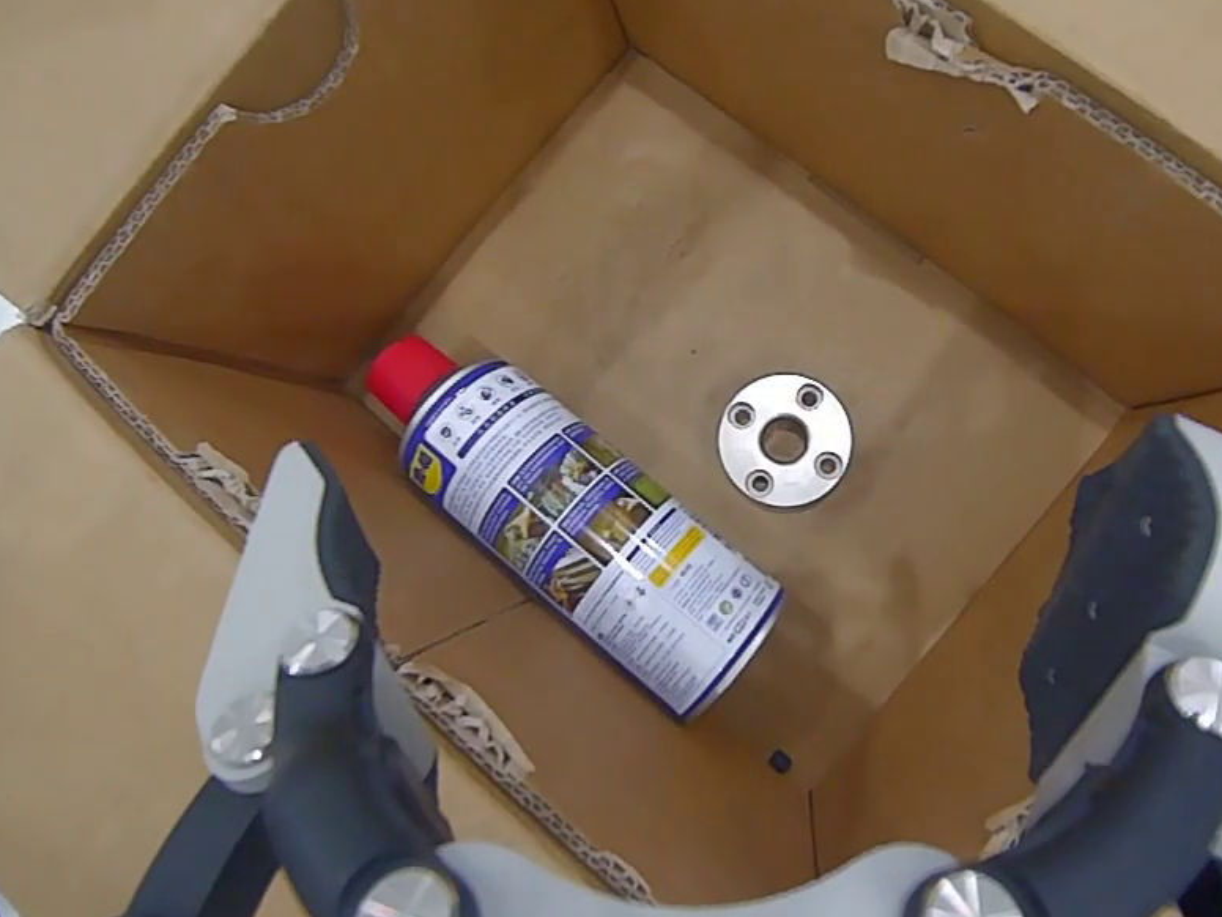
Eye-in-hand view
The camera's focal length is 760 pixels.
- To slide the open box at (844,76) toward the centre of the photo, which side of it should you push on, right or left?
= right
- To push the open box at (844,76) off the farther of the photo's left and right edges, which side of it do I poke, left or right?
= right
